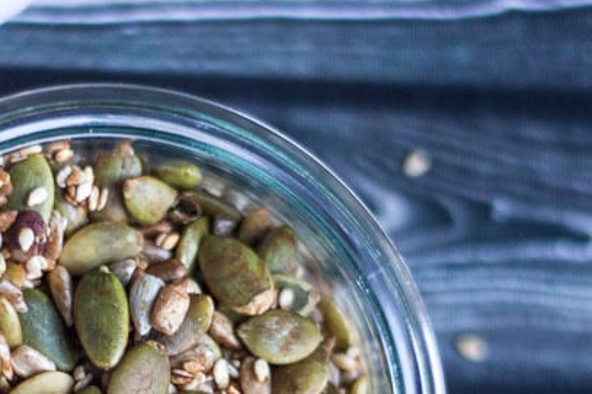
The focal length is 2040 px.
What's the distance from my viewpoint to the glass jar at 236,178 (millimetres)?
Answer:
About 267 millimetres.
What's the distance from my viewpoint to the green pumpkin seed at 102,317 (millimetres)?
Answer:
About 251 millimetres.
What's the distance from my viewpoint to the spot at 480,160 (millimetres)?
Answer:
About 294 millimetres.
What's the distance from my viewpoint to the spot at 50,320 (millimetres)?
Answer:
About 254 millimetres.
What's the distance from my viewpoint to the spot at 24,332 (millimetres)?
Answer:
About 253 millimetres.
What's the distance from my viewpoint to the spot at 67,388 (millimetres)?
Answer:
About 254 millimetres.
